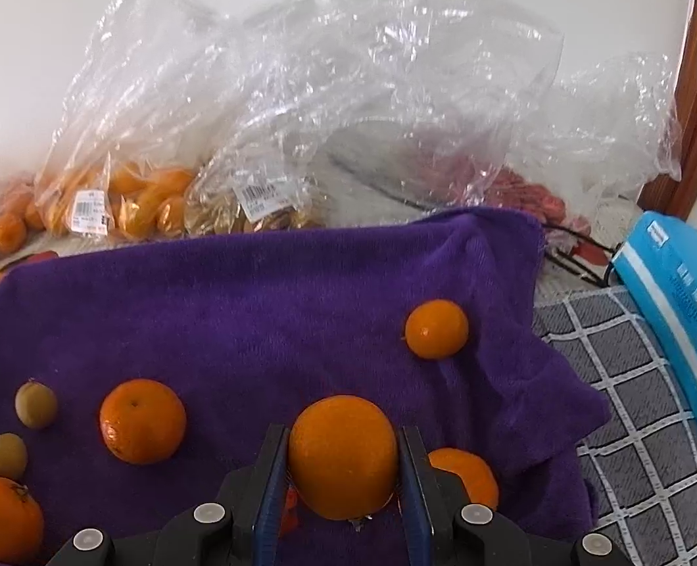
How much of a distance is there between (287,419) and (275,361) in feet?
0.12

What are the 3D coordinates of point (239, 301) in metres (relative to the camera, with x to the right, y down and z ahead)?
(-0.068, 0.011, 0.245)

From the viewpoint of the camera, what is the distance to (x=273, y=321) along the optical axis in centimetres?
23.3

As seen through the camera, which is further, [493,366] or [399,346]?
[399,346]

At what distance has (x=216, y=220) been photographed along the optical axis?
0.923 feet

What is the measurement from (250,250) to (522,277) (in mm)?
174

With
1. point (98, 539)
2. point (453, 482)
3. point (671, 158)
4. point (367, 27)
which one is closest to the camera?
point (98, 539)

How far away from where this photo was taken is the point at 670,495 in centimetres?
14.0

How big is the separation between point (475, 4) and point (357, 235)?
153mm

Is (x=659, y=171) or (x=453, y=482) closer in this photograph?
(x=453, y=482)

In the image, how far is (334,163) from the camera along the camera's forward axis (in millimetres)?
269

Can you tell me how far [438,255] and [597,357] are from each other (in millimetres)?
121

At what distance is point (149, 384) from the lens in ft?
0.55

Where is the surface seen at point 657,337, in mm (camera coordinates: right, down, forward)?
(211, 30, 217)

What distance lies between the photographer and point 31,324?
212 mm

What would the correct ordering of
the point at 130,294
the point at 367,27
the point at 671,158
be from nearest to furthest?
the point at 367,27
the point at 130,294
the point at 671,158

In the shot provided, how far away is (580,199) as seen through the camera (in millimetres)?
322

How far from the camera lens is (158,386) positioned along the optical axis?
168 mm

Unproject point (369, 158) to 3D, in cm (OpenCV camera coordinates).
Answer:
(1.4, -8.5, 26.6)

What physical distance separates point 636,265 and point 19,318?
17.00 inches

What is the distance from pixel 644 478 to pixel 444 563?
173 mm

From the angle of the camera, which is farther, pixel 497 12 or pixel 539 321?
pixel 539 321

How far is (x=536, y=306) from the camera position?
24.6cm
